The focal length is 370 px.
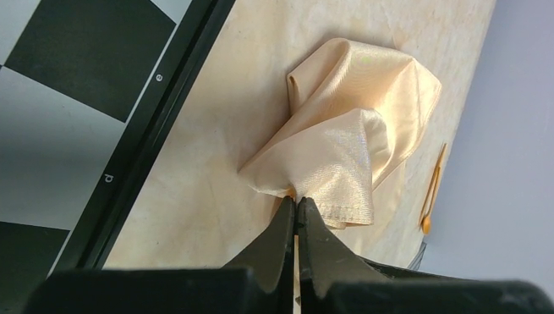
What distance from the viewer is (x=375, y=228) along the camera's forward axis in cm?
48.3

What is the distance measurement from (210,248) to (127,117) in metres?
0.11

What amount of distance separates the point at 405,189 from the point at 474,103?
40.7 centimetres

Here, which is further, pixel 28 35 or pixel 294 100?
pixel 294 100

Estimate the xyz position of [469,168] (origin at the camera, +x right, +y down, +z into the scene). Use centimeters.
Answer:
(46.4, 2.7, 84.8)

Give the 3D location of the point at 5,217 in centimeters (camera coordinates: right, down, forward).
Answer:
(-6.9, 1.5, 9.6)

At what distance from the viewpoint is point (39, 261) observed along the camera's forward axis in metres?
0.11

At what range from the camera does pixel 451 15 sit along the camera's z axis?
1.528 ft

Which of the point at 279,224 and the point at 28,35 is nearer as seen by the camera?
the point at 28,35

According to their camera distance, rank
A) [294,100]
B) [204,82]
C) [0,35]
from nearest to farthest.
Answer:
[0,35]
[204,82]
[294,100]

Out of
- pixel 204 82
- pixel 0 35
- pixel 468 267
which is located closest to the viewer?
pixel 0 35

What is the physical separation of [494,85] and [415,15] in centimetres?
56.0

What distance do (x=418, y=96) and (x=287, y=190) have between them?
0.22 meters

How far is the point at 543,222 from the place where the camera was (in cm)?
77.3

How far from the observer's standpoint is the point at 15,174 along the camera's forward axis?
95mm

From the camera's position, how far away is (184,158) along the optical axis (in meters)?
0.17

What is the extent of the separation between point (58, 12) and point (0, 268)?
68 millimetres

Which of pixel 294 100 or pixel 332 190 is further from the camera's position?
pixel 294 100

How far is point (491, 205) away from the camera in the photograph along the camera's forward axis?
833 millimetres

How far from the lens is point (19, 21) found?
86 millimetres

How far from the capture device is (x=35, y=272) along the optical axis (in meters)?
0.11

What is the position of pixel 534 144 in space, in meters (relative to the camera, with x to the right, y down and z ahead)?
(0.565, -0.028, 0.762)
